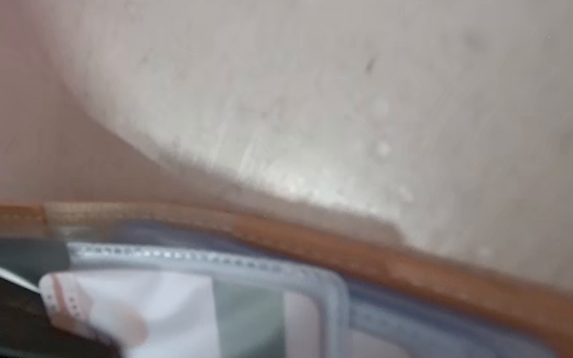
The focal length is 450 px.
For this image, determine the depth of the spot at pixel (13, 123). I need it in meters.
About 0.12 m.
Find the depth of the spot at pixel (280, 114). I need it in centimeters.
8 cm.
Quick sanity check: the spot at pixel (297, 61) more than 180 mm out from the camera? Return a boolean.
false
